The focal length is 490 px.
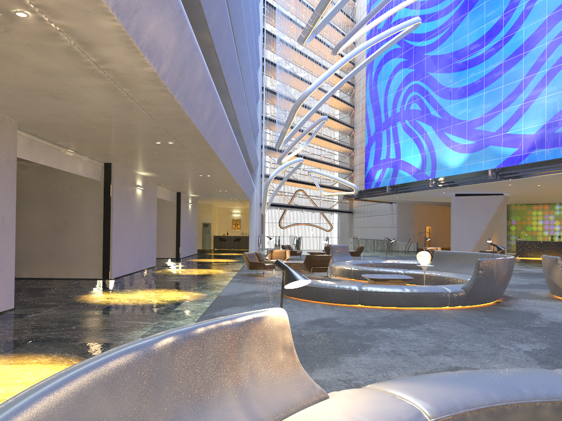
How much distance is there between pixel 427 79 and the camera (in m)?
32.3

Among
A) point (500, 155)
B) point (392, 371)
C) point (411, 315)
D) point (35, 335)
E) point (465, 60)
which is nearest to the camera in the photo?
point (392, 371)

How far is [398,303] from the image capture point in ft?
30.8

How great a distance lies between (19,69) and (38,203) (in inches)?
362

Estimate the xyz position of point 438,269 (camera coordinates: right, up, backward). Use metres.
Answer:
(4.43, -1.21, -13.67)

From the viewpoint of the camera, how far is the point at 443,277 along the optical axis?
1277 centimetres

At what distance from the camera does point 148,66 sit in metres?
5.84

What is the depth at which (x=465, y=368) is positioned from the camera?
5338mm

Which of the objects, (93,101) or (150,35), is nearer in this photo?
(150,35)

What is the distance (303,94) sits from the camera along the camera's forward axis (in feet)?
72.9

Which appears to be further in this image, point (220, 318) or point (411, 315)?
point (411, 315)

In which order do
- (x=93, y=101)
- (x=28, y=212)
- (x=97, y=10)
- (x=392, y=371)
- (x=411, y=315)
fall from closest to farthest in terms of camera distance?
(x=97, y=10)
(x=392, y=371)
(x=93, y=101)
(x=411, y=315)
(x=28, y=212)

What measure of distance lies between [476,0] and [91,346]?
2947 centimetres

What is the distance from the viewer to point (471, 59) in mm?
28222

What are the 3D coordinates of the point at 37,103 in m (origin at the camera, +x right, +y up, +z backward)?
(-3.84, 1.95, -7.68)

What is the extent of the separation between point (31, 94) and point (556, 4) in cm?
2423

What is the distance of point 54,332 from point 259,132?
107ft

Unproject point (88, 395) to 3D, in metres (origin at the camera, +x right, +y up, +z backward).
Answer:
(-0.68, -0.59, -1.71)

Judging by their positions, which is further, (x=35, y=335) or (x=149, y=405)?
(x=35, y=335)

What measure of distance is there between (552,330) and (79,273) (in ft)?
39.9

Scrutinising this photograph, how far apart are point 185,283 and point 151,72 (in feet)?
27.5

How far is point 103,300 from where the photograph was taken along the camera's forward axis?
401 inches

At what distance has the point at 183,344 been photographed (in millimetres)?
2392
